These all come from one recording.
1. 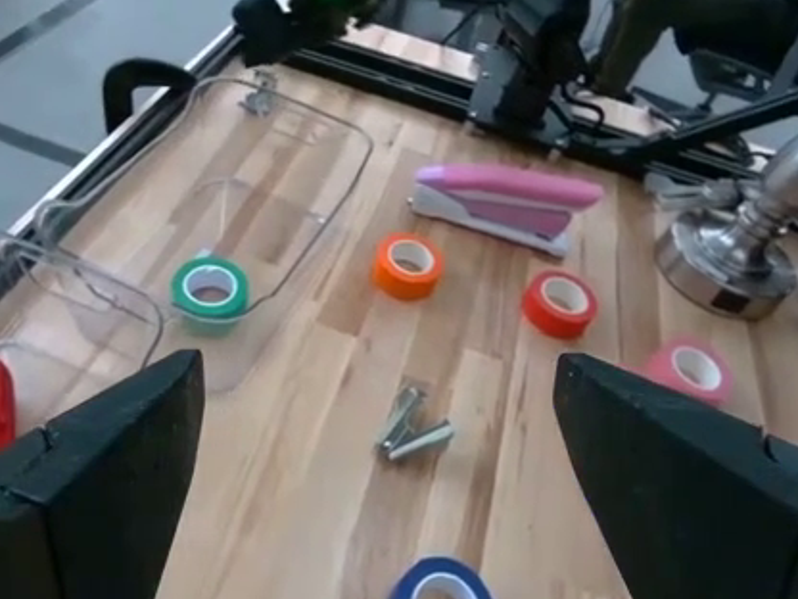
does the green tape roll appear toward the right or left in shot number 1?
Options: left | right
left
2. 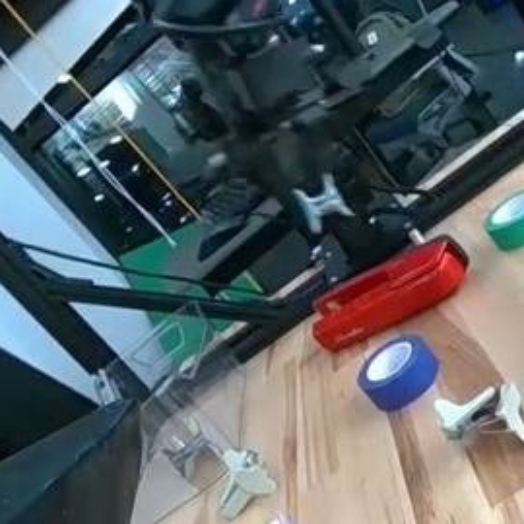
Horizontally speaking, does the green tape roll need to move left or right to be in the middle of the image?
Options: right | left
left
